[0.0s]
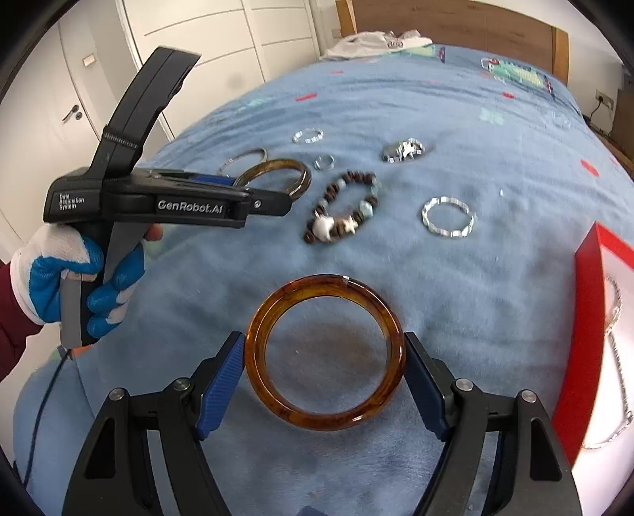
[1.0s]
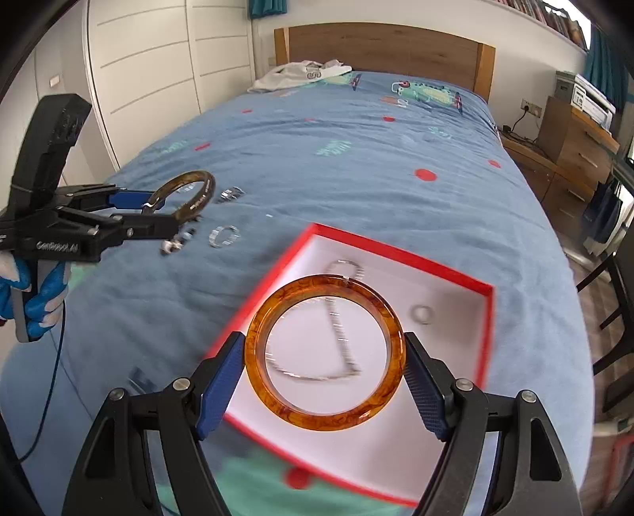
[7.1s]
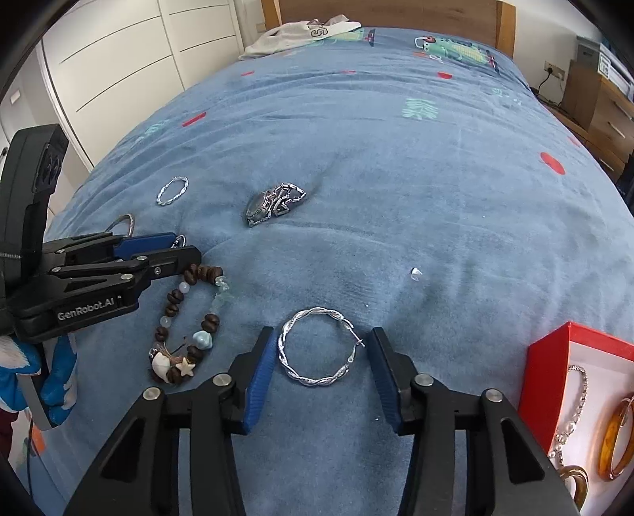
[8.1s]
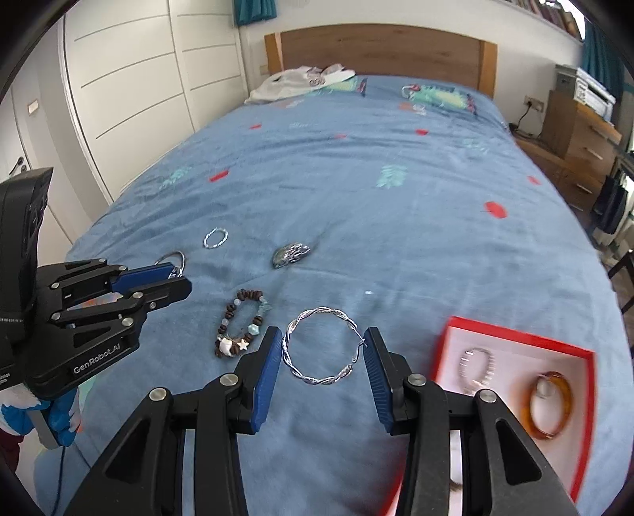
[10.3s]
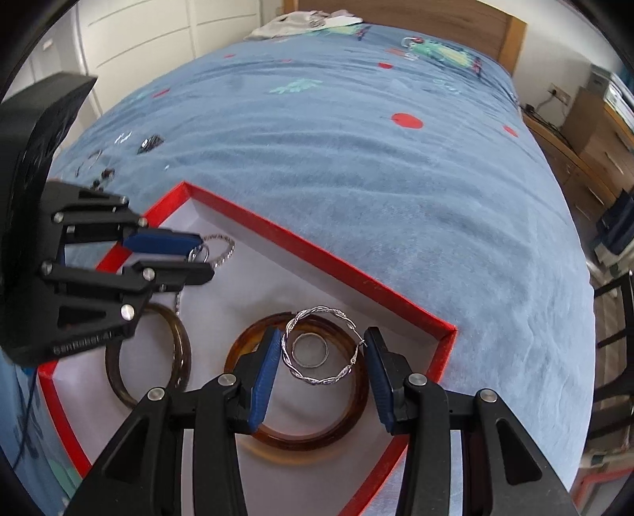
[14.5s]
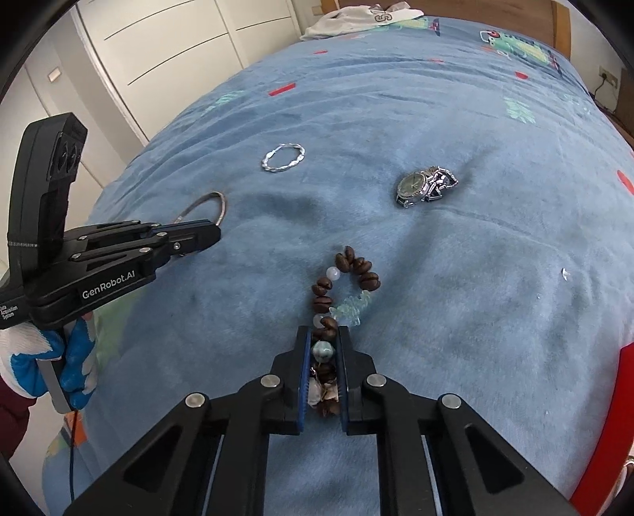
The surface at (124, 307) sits 0.169 m from the camera.
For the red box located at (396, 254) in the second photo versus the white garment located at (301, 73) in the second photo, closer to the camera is the red box.
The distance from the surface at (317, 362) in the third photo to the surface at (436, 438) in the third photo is 0.070 m.
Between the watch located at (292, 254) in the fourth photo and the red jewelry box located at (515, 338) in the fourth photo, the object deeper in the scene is the watch.
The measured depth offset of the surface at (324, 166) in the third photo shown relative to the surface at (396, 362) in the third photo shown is 0.102 m.
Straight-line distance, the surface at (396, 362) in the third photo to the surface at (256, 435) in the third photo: 0.073 m.
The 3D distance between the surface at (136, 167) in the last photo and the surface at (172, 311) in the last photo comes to 0.465 m.
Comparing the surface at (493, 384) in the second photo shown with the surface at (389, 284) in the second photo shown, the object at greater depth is the surface at (389, 284) in the second photo shown.
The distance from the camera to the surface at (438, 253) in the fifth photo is 0.156 m.
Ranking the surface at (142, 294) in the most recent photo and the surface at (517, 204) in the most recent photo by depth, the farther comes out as the surface at (142, 294) in the most recent photo.
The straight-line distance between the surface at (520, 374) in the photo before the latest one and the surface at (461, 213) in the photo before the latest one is 0.133 m.
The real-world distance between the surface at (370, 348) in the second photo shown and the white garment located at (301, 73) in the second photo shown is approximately 1.498 m.
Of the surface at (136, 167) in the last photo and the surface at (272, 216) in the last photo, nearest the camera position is the surface at (272, 216) in the last photo.
